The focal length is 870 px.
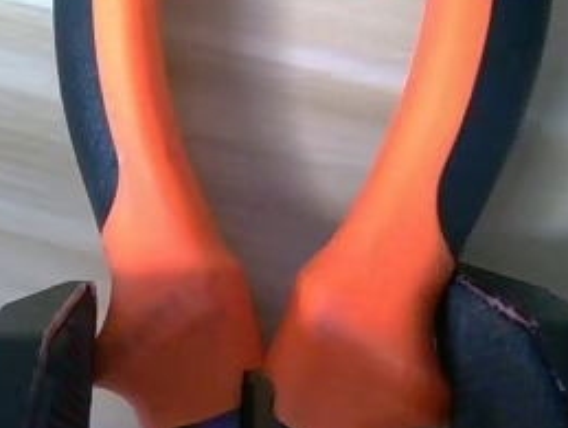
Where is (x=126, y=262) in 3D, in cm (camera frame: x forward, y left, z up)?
(9.4, 1.8, -0.5)

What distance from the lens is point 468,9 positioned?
3.68 inches

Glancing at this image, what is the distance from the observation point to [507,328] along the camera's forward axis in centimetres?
8.1

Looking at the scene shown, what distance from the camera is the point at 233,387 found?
0.303ft

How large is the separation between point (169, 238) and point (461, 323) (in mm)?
32

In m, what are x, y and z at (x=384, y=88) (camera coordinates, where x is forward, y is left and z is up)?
(0.117, -0.013, 0.017)

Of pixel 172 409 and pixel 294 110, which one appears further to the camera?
pixel 294 110

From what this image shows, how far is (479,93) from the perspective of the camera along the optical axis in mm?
92

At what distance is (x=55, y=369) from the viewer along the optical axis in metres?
0.077

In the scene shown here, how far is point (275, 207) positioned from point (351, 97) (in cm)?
1.8

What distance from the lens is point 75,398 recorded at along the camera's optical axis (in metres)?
0.085

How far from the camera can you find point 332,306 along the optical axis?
0.294 feet

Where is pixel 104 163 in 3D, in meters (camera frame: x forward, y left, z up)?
(0.094, 0.020, 0.006)

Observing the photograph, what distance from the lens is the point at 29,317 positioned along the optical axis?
8.3 centimetres

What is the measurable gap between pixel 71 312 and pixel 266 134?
0.040m

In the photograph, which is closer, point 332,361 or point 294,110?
point 332,361

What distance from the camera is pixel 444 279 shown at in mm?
92

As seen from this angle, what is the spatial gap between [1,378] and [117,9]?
4.5cm
